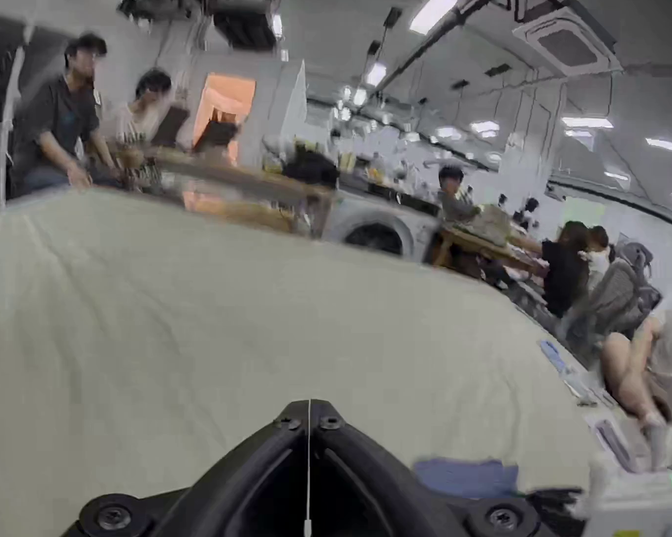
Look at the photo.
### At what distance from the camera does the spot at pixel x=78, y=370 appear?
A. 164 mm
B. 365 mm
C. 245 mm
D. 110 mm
A

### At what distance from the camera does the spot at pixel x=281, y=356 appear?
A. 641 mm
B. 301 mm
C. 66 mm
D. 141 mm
B

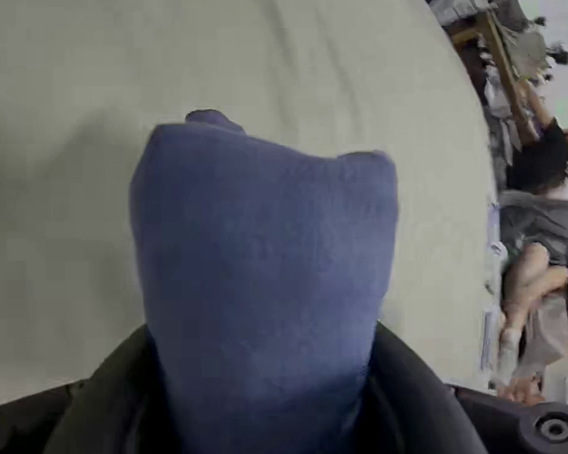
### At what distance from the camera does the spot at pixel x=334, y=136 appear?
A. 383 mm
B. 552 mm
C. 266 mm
A

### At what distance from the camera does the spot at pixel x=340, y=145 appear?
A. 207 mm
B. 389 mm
B

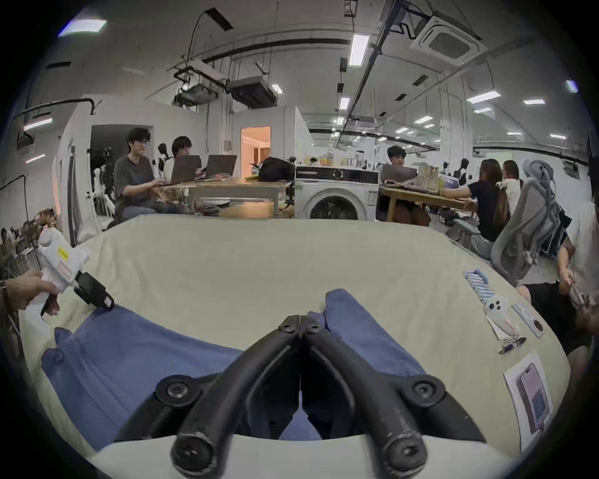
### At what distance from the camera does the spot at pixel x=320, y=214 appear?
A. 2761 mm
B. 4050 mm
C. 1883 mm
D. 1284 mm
D

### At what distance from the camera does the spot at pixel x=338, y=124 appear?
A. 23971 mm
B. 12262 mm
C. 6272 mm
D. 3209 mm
C

